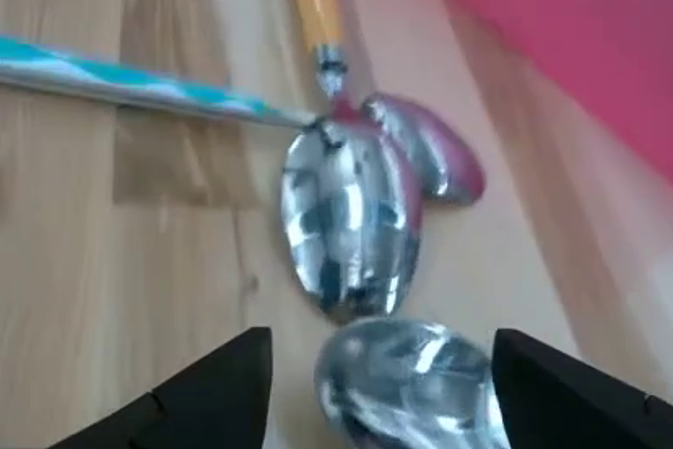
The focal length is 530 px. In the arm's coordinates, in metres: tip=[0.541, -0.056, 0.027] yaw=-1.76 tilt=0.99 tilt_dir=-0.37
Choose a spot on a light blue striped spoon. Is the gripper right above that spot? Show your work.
Light blue striped spoon: at (69, 65)
Going straight down, the gripper lands at: (380, 358)
Offset right in the image ≈ -0.085 m
Offset up in the image ≈ 0.079 m
Image right, in the arm's axes = (cos(yaw), sin(yaw)) = (cos(-1.76), sin(-1.76)) = (-0.188, -0.982)
Image up, in the arm's axes = (-sin(yaw), cos(yaw)) = (0.982, -0.188)
Move = offset right × image right + offset up × image up = -0.085 × (-0.188, -0.982) + 0.079 × (0.982, -0.188) = (0.094, 0.069) m
New position = tip + move = (0.541, -0.056) + (0.094, 0.069) = (0.635, 0.013) m
Distance to move = √(0.094² + 0.069²) = 0.117 m
Lined up (within 0.02 m)? 0.117 ≥ 0.02, so no
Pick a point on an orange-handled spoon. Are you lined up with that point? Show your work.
Orange-handled spoon: at (316, 4)
Going straight down, the gripper lands at: (380, 358)
Offset right in the image ≈ -0.016 m
Offset up in the image ≈ 0.143 m
Image right, in the arm's axes = (cos(yaw), sin(yaw)) = (cos(-1.76), sin(-1.76)) = (-0.188, -0.982)
Image up, in the arm's axes = (-sin(yaw), cos(yaw)) = (0.982, -0.188)
Move = offset right × image right + offset up × image up = -0.016 × (-0.188, -0.982) + 0.143 × (0.982, -0.188) = (0.143, -0.011) m
New position = tip + move = (0.541, -0.056) + (0.143, -0.011) = (0.684, -0.067) m
Distance to move = √(0.143² + (-0.011)²) = 0.143 m
Lined up (within 0.02 m)? 0.143 ≥ 0.02, so no
